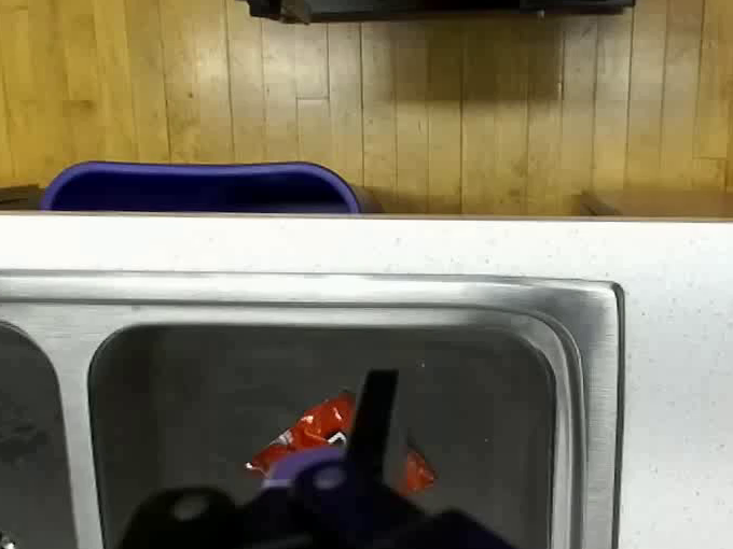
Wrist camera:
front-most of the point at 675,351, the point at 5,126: the point at 675,351
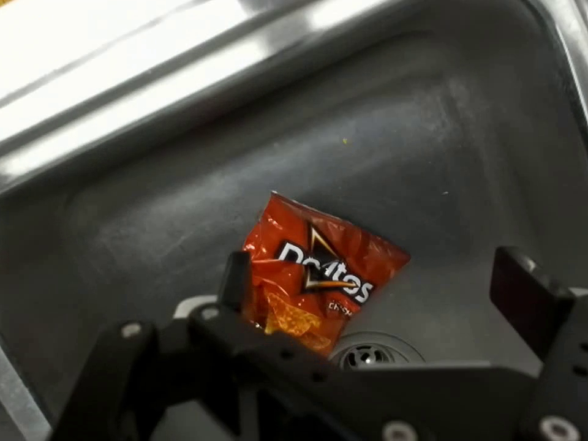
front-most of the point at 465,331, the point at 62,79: the point at 62,79
